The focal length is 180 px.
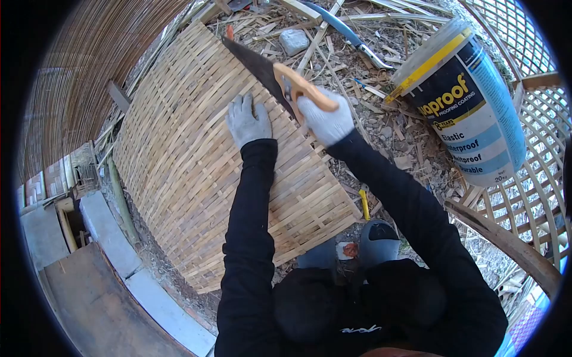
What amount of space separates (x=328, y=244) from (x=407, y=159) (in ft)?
1.175

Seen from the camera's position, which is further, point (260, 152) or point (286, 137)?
point (286, 137)

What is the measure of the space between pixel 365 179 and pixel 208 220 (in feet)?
1.737

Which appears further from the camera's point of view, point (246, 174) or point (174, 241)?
point (174, 241)

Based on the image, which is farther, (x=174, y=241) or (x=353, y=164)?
(x=174, y=241)

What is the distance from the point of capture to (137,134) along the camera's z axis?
1.972ft

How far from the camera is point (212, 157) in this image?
0.527m

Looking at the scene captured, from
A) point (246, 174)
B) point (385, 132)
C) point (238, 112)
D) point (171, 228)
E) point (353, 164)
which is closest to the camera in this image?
point (353, 164)

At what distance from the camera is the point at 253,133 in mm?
433

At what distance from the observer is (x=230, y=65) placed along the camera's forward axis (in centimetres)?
45.8

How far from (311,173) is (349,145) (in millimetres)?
191

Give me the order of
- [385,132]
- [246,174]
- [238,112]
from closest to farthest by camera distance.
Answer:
[246,174] → [238,112] → [385,132]

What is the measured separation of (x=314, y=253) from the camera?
0.520 metres

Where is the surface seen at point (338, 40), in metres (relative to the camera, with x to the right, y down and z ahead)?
(0.137, -0.465, 0.485)

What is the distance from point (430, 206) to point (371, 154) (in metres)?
0.141

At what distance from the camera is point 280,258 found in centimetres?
53.9

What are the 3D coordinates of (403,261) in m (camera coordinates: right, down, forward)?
(0.242, 0.196, 0.339)

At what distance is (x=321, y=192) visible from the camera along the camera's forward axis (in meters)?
0.478

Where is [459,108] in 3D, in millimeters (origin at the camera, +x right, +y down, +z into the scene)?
(333, -141, 246)

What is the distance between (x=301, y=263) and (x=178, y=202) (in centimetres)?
51.8

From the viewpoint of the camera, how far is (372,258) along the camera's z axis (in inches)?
19.61

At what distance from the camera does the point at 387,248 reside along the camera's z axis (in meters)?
0.490

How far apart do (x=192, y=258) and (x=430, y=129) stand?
1.048 m
